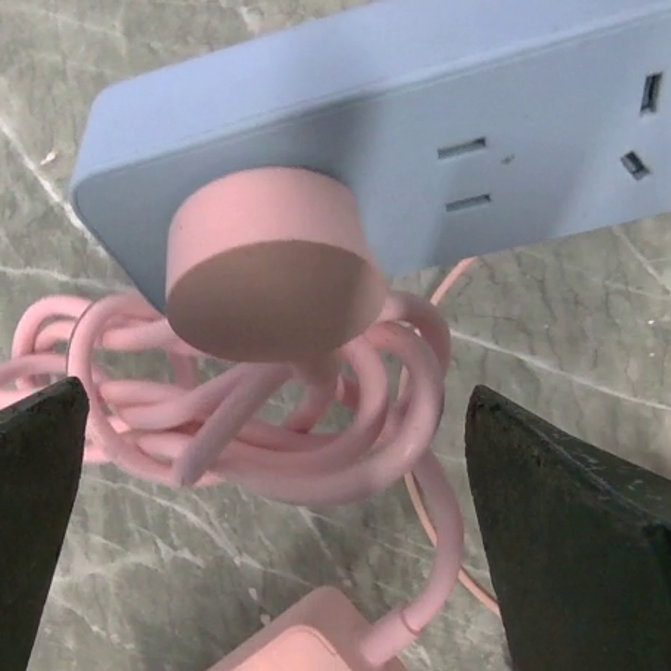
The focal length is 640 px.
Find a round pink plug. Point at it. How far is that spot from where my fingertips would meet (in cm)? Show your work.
Where the fingertips would meet: at (275, 396), depth ≈ 14.9 cm
Round pink plug: at (268, 267), depth ≈ 9.6 cm
Ahead = object depth − fingertip depth = 9.6 − 14.9 = -5.3 cm
Right of the fingertips ≈ 0.1 cm
Down from the fingertips ≈ -2.6 cm
Straight-line distance = √(ahead² + right² + down²) = √((-5.3)² + 0.1² + (-2.6)²) = 5.9 cm
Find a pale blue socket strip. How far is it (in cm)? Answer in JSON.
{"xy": [562, 97], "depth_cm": 9.3}
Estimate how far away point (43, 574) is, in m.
0.123
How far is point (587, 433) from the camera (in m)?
0.212
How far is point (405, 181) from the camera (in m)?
0.105
